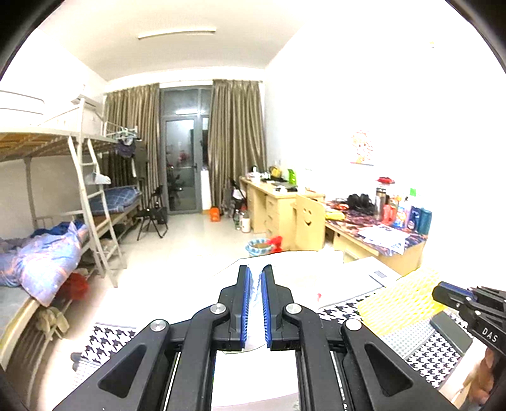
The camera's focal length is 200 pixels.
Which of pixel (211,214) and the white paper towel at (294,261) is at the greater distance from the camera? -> pixel (211,214)
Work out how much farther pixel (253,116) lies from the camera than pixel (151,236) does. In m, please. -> 0.77 m
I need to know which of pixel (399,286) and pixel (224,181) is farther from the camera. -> pixel (224,181)
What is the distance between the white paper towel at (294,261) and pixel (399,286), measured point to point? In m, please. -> 0.16 m
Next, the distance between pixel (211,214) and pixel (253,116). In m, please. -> 2.07 m
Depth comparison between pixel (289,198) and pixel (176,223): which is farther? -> pixel (176,223)
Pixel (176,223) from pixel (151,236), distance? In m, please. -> 0.62 m
